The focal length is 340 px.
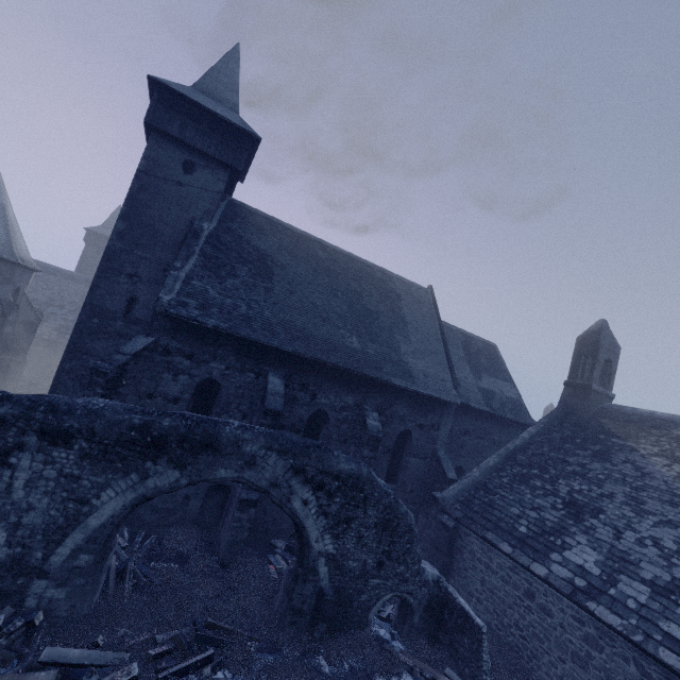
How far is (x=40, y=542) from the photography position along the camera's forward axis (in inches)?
268

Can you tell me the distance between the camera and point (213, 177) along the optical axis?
1410cm

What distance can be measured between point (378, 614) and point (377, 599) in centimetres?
190

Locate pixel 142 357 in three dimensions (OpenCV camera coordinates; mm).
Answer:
(-6164, 548, 10633)

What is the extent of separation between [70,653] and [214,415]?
6481 mm

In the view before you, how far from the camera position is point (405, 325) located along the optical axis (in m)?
17.5

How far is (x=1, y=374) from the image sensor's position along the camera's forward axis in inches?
756

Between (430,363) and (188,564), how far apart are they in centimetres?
1248

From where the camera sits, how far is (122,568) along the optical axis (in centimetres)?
879

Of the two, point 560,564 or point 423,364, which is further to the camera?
point 423,364

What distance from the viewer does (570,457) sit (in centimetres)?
1368

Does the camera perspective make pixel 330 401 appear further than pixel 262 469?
Yes

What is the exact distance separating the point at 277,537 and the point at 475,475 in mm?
8486

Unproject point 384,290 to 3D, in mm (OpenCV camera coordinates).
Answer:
(2367, -2652, 18250)

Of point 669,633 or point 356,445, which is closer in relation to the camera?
point 669,633

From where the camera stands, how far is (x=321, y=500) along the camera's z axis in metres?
8.77

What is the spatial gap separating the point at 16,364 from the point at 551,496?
27688 mm

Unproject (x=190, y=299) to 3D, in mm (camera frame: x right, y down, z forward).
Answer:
(-5142, -1409, 11711)

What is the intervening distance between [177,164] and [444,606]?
705 inches

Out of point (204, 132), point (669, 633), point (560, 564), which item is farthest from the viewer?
point (204, 132)

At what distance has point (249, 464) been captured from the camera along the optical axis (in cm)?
814

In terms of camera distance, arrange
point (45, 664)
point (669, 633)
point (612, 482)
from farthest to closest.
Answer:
point (612, 482), point (669, 633), point (45, 664)

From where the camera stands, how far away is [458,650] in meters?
9.09
